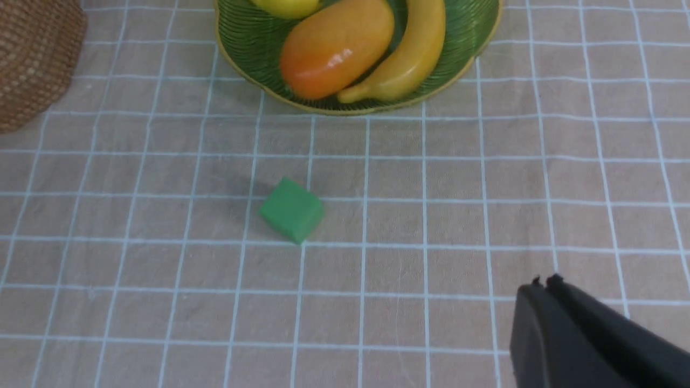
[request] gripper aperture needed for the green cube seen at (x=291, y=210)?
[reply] Roughly 43 millimetres.
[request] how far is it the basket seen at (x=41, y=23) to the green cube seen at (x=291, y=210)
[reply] Estimated: 273 millimetres.
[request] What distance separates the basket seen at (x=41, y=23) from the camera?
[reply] It's 412 millimetres away.
